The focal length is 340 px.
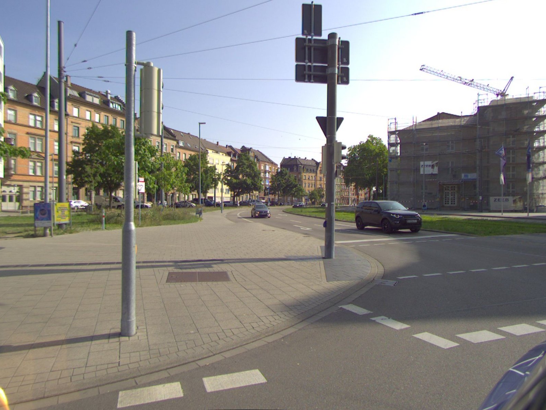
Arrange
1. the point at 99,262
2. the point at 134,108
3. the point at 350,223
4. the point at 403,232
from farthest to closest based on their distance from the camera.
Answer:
the point at 350,223 > the point at 403,232 > the point at 99,262 > the point at 134,108

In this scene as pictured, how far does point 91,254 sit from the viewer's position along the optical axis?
8.74 m

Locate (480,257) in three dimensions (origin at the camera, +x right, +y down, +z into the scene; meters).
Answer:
(5.76, 1.40, 9.95)

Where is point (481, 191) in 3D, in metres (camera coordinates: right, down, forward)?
(29.37, -1.78, 50.28)

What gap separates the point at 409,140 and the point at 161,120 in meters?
56.9

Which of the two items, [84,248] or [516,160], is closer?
[84,248]

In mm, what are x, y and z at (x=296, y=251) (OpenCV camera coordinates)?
(703, 1371, 10389)

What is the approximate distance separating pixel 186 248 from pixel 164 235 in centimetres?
375

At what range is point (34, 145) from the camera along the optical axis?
50.6 m

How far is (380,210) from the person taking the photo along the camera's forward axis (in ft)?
62.2

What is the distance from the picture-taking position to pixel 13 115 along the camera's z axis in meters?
47.7

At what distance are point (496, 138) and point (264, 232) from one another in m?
48.0

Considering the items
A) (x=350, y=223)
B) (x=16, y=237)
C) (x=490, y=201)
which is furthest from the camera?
(x=490, y=201)

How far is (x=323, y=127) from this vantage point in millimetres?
9928

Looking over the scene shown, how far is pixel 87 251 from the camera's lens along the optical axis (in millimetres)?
9091

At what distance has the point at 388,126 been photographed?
56.6m

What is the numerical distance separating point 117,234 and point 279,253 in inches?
291

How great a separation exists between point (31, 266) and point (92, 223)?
12.7 m

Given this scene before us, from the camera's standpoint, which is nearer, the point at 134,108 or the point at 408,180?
the point at 134,108

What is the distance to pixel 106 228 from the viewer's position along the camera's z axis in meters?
15.6

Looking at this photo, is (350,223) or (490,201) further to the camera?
(490,201)

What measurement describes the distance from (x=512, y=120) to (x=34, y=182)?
7141 centimetres

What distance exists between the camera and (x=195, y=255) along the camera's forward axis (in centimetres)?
915
